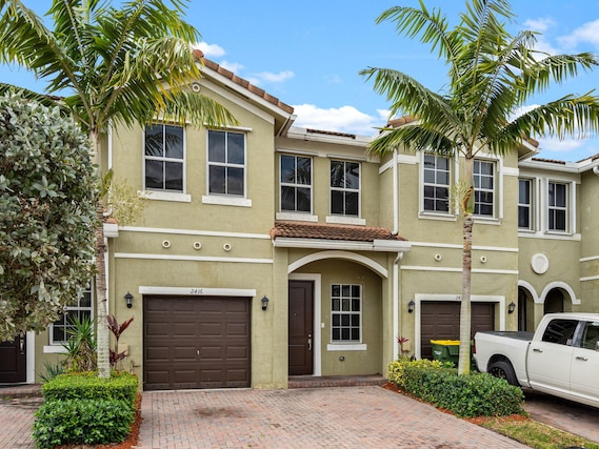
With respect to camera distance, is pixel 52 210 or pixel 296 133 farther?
pixel 296 133

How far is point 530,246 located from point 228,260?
9.50m

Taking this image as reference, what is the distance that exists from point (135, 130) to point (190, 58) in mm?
4679

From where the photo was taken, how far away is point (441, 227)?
14.1m

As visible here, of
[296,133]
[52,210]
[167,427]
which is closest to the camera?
[52,210]

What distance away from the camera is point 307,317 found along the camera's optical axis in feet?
45.3

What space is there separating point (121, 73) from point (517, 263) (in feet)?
37.8

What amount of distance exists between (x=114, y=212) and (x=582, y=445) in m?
8.90

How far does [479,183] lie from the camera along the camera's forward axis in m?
14.6

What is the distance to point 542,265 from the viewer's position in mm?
16136

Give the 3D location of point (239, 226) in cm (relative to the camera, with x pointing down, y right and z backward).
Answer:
(5, -141, -1242)

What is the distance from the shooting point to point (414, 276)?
1371cm

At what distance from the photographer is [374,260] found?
1345 cm

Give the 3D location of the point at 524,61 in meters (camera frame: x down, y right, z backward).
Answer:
(-3.07, 4.24, -9.88)

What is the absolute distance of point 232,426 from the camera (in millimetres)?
9089

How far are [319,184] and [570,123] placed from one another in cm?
630

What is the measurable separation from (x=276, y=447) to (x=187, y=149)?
6.99 m

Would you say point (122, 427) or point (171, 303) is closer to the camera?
point (122, 427)

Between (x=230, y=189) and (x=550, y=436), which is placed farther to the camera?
(x=230, y=189)

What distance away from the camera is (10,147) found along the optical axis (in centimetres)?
429

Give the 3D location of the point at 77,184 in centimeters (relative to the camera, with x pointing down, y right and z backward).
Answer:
(-37, -205, -489)

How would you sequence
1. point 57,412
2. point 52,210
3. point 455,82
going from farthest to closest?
point 455,82, point 57,412, point 52,210

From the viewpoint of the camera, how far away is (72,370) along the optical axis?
31.9ft
